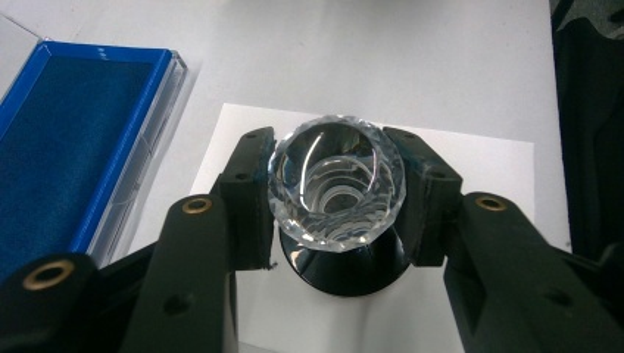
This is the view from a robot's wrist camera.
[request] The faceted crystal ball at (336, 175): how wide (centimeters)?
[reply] 3.6 cm
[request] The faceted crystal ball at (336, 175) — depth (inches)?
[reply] 3.4 in
